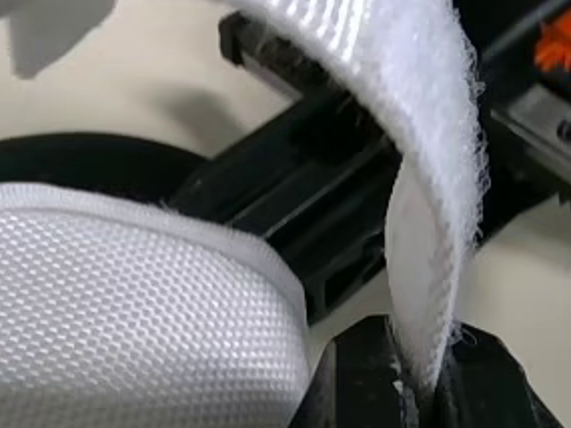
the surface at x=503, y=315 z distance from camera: 0.199 metres
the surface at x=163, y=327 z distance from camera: 0.104 metres
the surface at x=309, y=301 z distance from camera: 0.144 metres
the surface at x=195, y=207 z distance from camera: 0.131 metres
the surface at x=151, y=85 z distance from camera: 0.213 metres
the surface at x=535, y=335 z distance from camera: 0.198 metres
